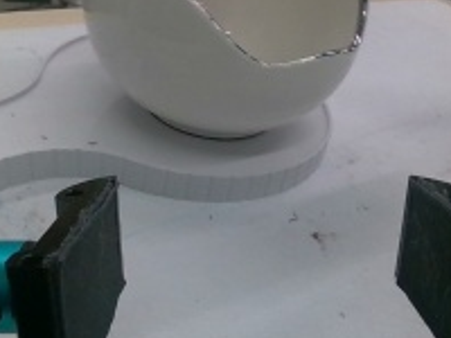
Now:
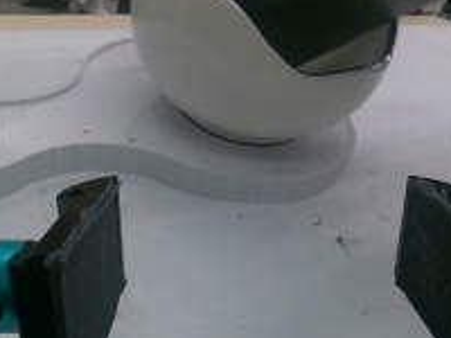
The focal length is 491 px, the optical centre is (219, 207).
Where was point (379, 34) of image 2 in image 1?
[349, 16]
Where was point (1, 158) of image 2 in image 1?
out of view
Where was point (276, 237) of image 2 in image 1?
[248, 237]
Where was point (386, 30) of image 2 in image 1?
[357, 11]
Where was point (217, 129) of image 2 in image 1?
[183, 126]
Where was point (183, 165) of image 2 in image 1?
[148, 167]
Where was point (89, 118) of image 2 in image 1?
[47, 122]
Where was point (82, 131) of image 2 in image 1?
[39, 137]
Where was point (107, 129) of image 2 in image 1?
[66, 133]
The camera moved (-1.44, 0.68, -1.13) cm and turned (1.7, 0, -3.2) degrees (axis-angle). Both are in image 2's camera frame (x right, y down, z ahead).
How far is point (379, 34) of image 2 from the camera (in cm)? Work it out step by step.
Match in image 1: (349, 16)
Lens distortion: small
Without the rotation = (349, 16) rotated by (-1.7, 0, 3.2) degrees = (358, 40)
Disparity in x = 358 - 379 = -21 px
Pixels from centre = 358 - 219 = 139 px
Depth = (focal length * move right - pixels from centre * move ahead) / disparity = (491 * (-1.44) - 139 * (-1.13)) / (-21) = (-707.04 - (-157.07)) / (-21) = -549.97 / (-21) = 26.2 cm
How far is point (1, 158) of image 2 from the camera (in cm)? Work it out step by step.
Match in image 1: out of view, so can't triangulate
Estimated depth ≈ 20.7 cm
